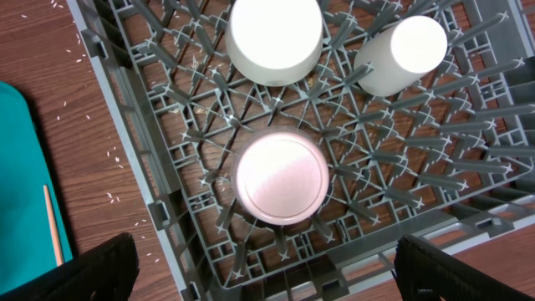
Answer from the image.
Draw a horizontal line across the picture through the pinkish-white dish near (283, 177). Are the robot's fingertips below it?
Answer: Yes.
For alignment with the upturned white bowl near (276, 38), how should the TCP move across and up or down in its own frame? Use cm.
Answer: right 1.0, up 6.0
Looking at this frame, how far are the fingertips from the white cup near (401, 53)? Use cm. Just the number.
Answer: 24.8
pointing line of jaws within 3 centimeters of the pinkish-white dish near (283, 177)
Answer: No.
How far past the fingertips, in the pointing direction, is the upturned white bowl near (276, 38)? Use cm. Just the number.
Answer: 23.2
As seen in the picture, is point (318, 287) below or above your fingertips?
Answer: Below.
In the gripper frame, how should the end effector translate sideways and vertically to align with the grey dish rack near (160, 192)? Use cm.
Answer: left 11.7, down 9.7
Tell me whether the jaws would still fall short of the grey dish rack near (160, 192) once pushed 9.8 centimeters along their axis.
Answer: Yes.
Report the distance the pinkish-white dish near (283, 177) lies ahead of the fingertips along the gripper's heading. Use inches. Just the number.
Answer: 6.8
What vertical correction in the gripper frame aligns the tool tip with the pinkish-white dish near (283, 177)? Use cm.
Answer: down 7.3
